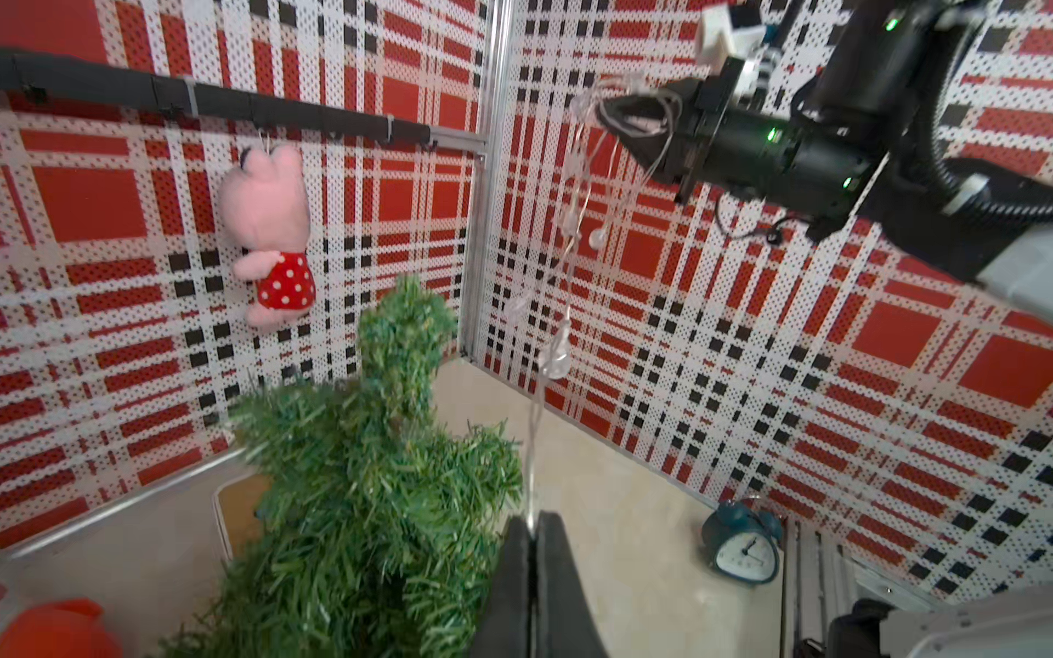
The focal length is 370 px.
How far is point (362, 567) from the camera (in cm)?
20.7
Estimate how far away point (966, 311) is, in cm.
45.7
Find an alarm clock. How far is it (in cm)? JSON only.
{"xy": [740, 533], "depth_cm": 49.3}
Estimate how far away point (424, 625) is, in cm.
19.9
